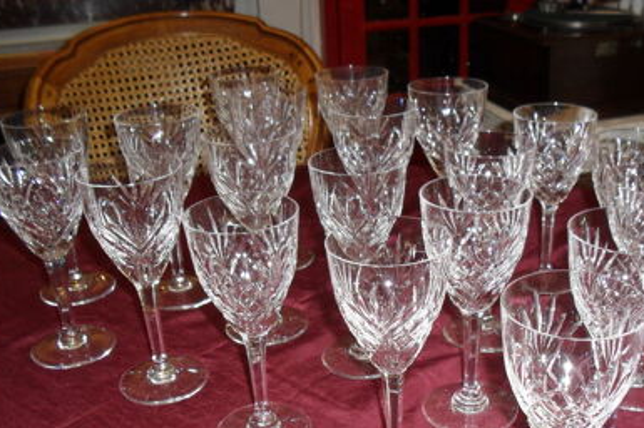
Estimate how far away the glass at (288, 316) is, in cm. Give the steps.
Endpoints: (202, 135), (290, 342)
True size ≈ 20.1 cm
Apparent size = √((290 − 202)² + (342 − 135)²) = 225 px
Focal length ≈ 810 px
Depth = focal length × true size / apparent size = 810 × 20.1 / 225 = 72.4 cm
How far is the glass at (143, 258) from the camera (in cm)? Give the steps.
Endpoints: (123, 166), (161, 405)
True size ≈ 19.3 cm
Apparent size = √((161 − 123)² + (405 − 166)²) = 242 px
Depth = focal length × true size / apparent size = 810 × 19.3 / 242 = 64.6 cm
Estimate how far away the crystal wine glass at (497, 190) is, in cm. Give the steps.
Endpoints: (487, 128), (487, 352)
True size ≈ 19.6 cm
Apparent size = 352 − 128 = 224 px
Depth = focal length × true size / apparent size = 810 × 19.6 / 224 = 70.9 cm
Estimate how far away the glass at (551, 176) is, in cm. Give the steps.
Endpoints: (538, 102), (550, 270)
True size ≈ 16.3 cm
Apparent size = √((550 − 538)² + (270 − 102)²) = 168 px
Depth = focal length × true size / apparent size = 810 × 16.3 / 168 = 78.6 cm
